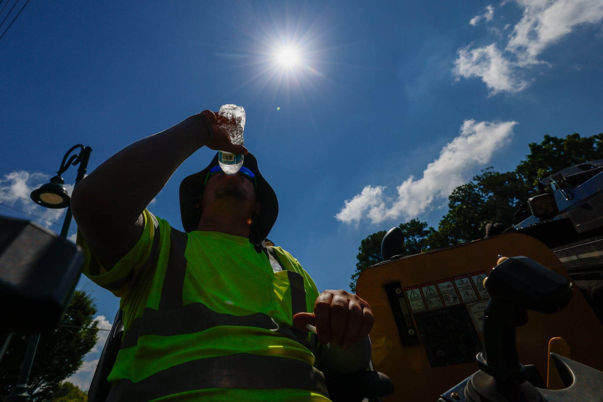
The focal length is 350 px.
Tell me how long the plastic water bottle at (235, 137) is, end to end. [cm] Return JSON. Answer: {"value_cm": 19.1}
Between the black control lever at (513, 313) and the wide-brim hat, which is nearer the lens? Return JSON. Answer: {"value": "black control lever"}
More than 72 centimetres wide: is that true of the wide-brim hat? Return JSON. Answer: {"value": false}
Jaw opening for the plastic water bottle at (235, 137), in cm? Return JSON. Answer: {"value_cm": 6.9}
